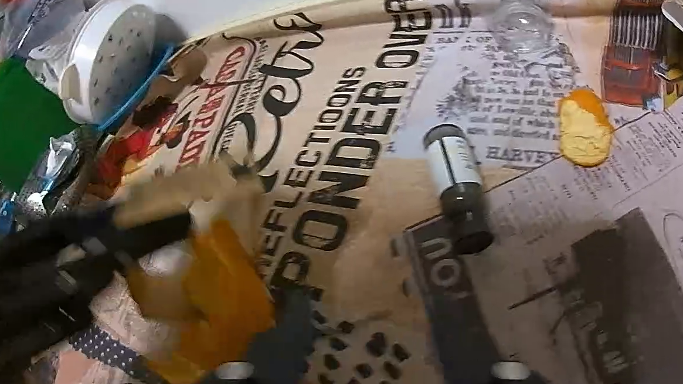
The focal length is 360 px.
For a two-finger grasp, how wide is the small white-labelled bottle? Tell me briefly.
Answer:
Something like 1.0in.
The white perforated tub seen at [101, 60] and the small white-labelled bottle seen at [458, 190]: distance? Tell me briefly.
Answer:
They're about 16.7in apart.
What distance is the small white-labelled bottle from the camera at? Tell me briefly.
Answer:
Maybe 7.7in.
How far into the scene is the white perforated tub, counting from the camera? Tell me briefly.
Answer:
That's 12.5in.
